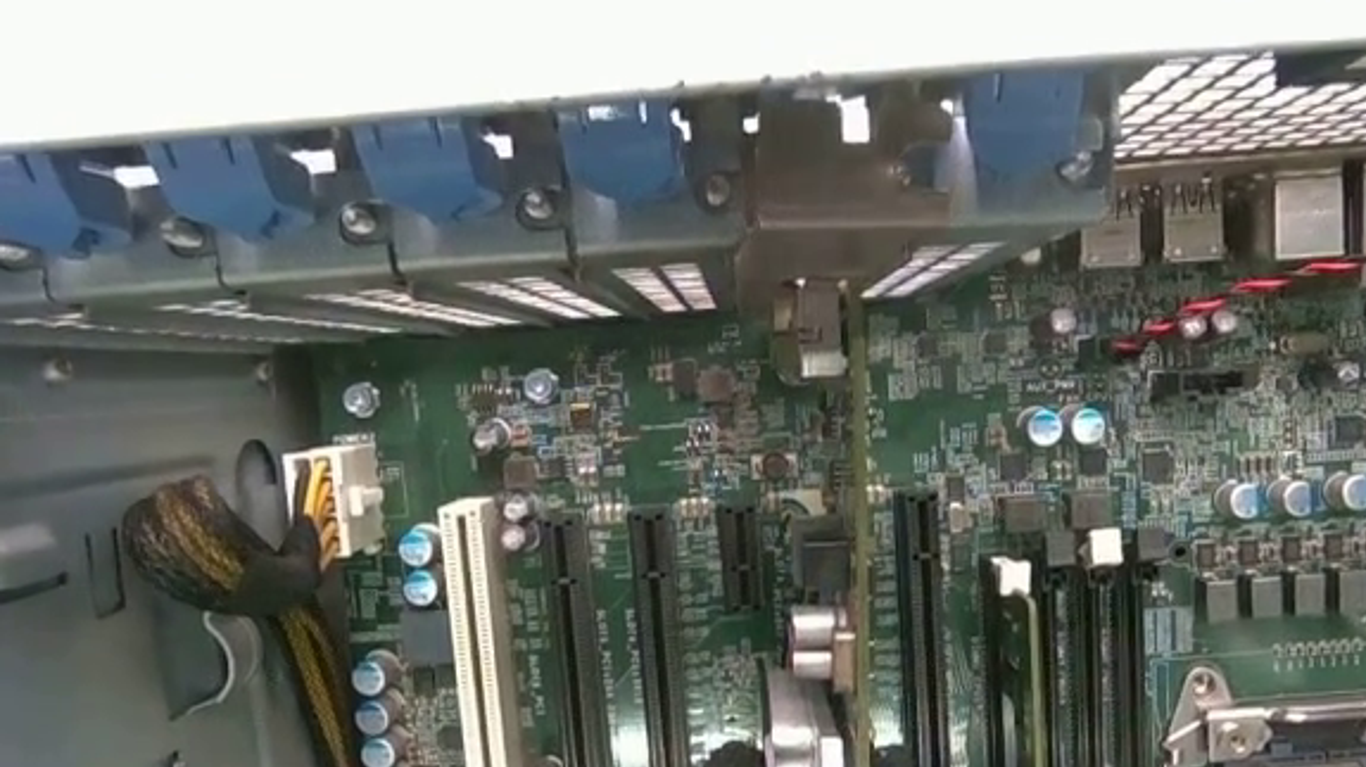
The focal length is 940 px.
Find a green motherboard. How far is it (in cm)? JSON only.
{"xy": [716, 485], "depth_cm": 21.9}
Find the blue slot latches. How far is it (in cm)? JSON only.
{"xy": [623, 146], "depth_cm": 9.3}
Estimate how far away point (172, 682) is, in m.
0.168
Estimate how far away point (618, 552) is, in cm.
22.0
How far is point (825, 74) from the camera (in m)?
0.066
